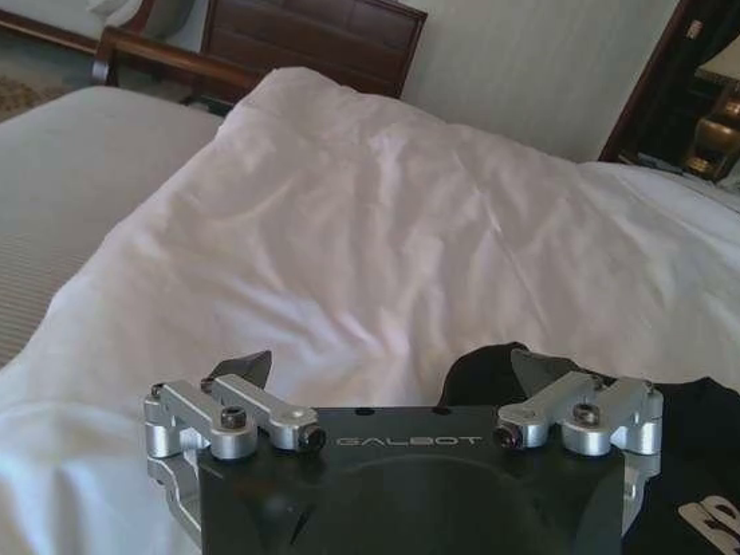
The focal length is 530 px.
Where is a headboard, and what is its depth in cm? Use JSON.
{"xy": [276, 15], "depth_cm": 284.4}
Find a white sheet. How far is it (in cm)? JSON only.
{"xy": [351, 233], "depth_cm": 67.4}
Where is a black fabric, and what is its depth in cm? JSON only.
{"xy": [724, 477], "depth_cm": 41.6}
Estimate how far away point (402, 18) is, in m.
2.867
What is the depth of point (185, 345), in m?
0.367
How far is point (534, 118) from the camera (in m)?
3.604
